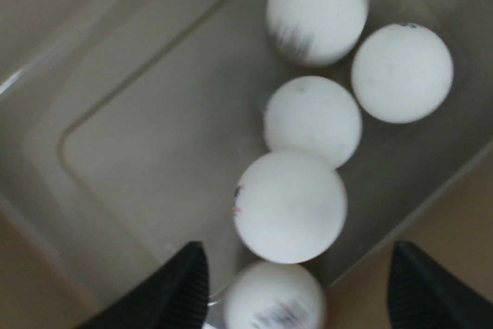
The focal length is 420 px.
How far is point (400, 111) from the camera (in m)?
0.170
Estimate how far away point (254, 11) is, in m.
0.194
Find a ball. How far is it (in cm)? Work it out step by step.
Location: (403, 63)
Edge pixels: (351, 73), (453, 73)
Size in the image = 453 - 351 = 102 px
True size ≈ 4.1 cm
Depth = focal length * true size / size in the image = 420 * 4.1 / 102 = 16.9 cm
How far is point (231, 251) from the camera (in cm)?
19.5
